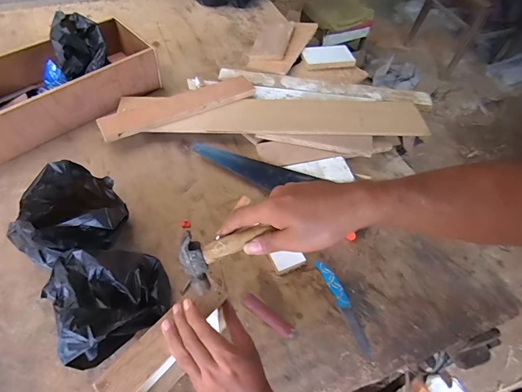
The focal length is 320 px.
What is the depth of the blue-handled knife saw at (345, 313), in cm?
59.1
